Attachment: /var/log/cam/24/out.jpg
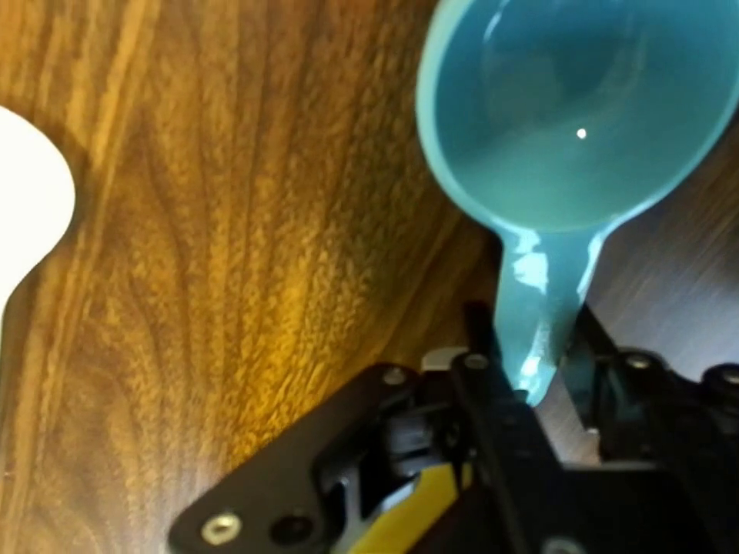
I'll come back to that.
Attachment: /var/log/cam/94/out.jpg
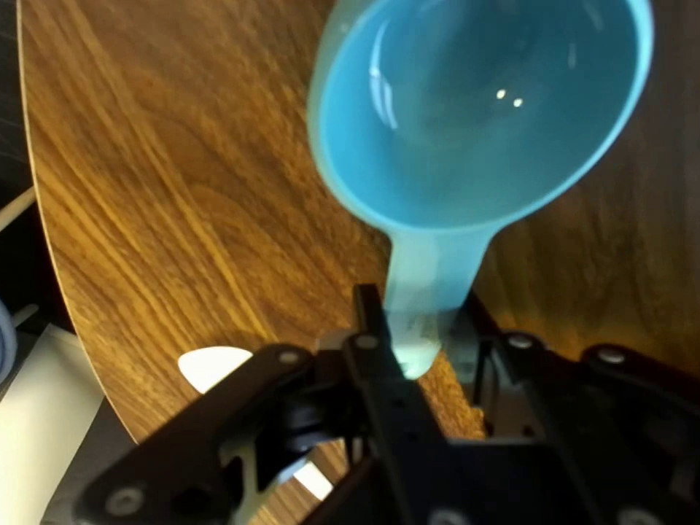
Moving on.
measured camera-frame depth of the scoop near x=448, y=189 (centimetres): 13.3
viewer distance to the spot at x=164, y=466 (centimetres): 8.6
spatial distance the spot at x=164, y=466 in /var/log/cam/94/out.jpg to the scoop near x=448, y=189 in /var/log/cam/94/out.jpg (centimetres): 8.9
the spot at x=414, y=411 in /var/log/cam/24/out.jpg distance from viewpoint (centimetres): 11.6
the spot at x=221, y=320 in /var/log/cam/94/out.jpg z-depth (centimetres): 20.8
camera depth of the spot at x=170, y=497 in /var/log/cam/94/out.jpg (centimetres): 8.0
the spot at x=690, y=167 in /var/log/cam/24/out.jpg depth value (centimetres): 11.5
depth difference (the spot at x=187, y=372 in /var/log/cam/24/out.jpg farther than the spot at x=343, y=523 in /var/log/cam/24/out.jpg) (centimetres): 9.2
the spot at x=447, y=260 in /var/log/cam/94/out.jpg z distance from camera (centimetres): 14.2
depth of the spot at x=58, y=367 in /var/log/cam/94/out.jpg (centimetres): 177.8
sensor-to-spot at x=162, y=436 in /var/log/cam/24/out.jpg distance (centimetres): 20.7
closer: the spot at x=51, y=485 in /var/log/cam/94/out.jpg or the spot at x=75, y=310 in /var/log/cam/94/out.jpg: spot at x=75, y=310 in /var/log/cam/94/out.jpg
